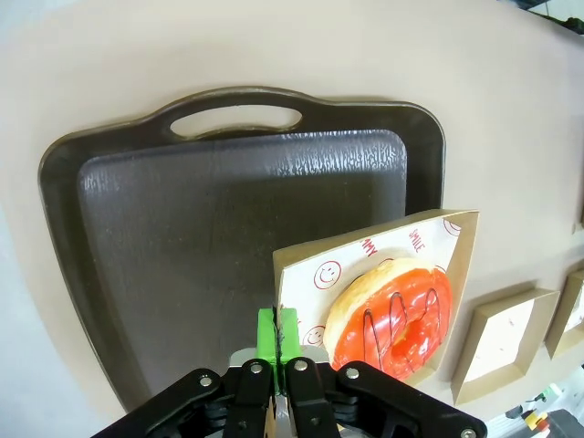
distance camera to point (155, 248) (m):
0.24
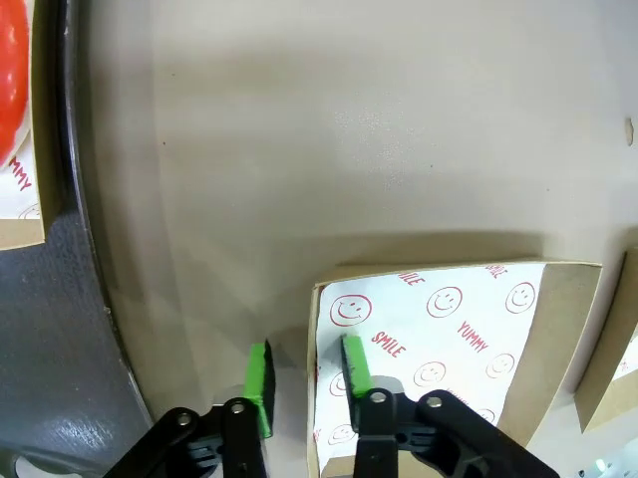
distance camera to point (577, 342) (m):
0.14
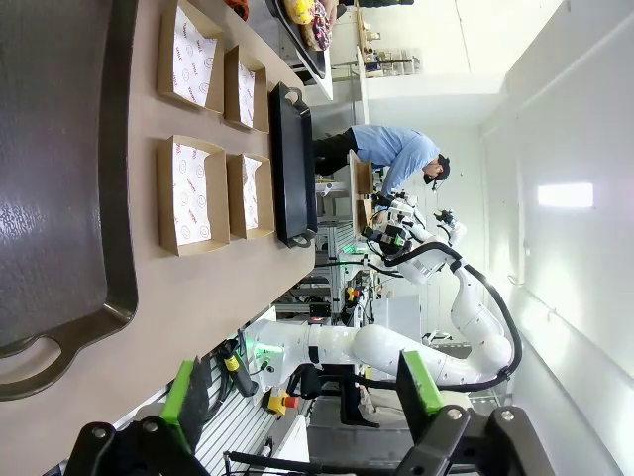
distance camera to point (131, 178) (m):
0.36
